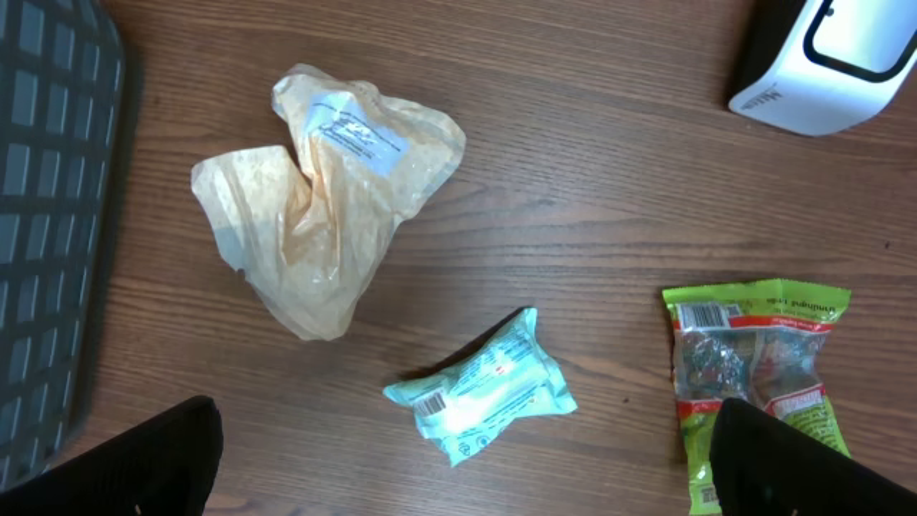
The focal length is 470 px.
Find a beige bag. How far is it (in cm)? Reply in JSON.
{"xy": [304, 224], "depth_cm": 30.6}
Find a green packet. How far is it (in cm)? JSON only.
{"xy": [752, 327], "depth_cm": 36.3}
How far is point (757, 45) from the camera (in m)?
0.36
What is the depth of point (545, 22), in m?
0.36
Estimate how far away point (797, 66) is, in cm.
31.4
